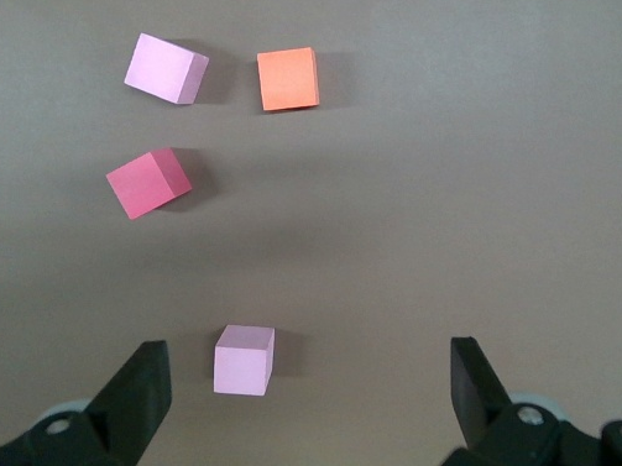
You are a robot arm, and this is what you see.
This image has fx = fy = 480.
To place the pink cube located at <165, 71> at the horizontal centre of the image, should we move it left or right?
right
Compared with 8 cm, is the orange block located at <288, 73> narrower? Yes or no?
yes
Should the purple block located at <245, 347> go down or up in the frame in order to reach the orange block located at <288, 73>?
up
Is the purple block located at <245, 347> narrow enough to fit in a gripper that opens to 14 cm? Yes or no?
yes
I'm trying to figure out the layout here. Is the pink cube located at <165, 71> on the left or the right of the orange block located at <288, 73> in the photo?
left
